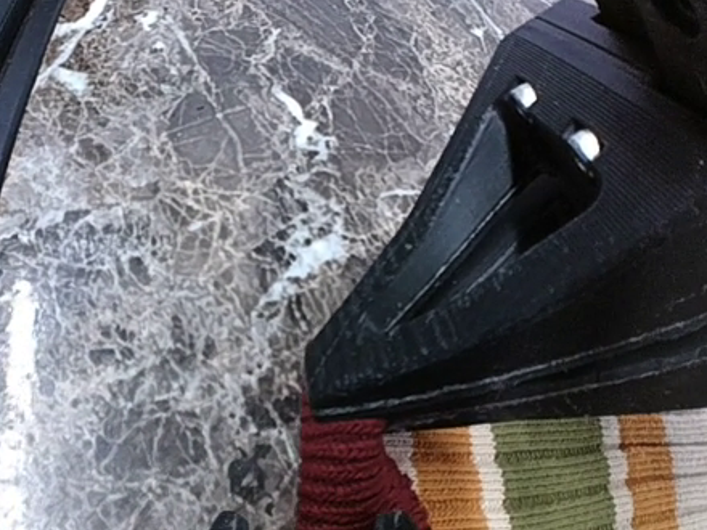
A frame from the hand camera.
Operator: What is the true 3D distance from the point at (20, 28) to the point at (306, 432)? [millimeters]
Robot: 170 mm
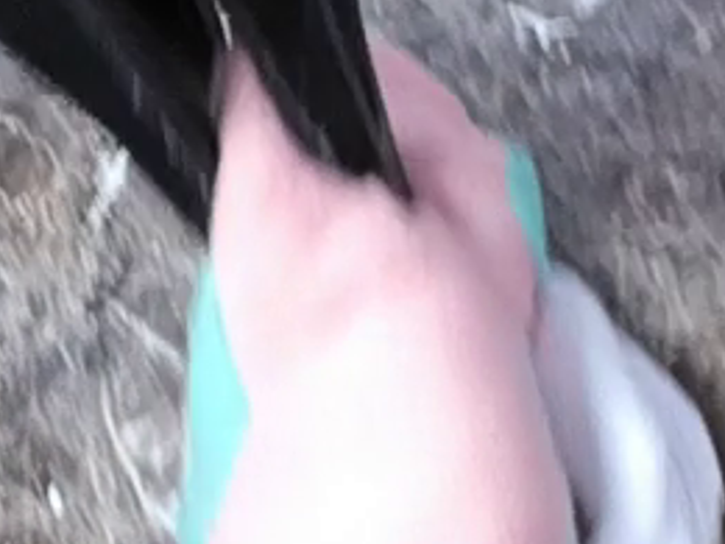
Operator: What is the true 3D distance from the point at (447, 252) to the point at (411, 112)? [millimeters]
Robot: 34 mm
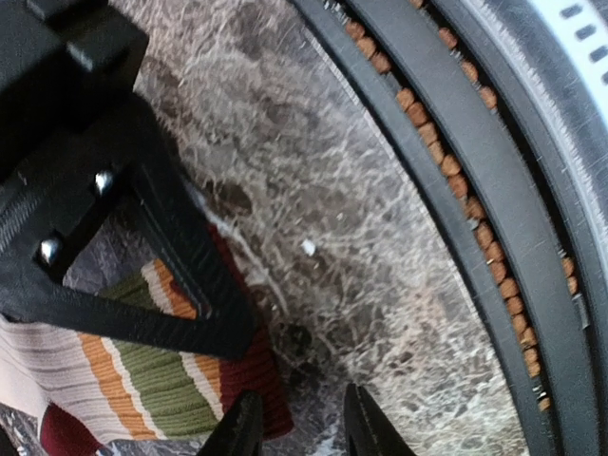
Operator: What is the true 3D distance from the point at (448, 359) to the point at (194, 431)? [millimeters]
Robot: 109 mm
